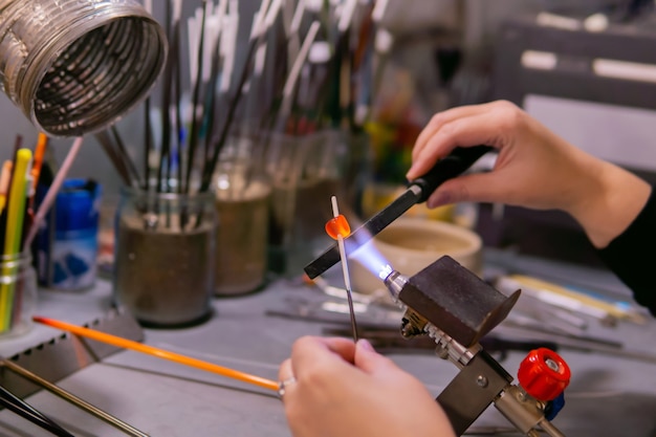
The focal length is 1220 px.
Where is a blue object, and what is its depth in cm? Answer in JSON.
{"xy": [69, 237], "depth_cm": 112.2}
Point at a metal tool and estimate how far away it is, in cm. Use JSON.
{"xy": [401, 204], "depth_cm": 93.6}
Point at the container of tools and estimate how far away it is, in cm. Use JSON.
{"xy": [240, 219], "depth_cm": 115.6}
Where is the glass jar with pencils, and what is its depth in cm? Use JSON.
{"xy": [165, 257], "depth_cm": 106.9}
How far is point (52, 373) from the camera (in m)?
0.98
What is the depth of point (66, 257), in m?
1.13
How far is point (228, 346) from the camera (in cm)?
107.0
